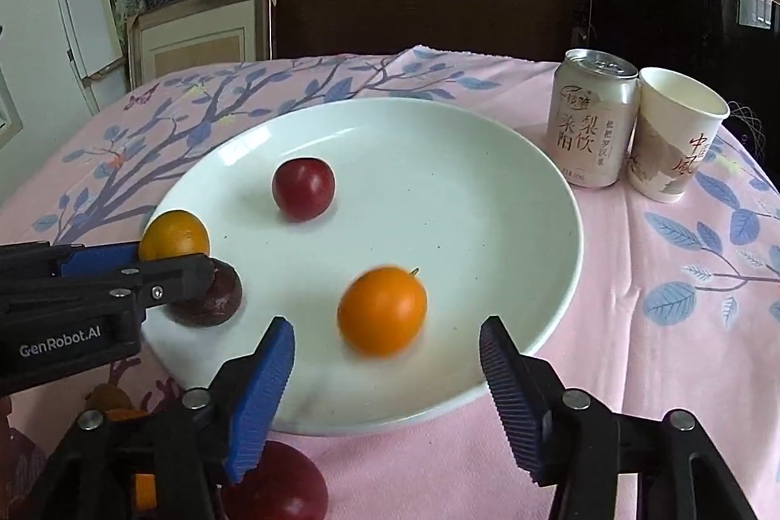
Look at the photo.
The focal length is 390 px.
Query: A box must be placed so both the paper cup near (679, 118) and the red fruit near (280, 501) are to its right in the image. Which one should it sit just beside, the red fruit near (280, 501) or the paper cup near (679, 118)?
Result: the red fruit
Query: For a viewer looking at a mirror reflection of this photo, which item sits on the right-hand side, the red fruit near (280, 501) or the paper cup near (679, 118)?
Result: the red fruit
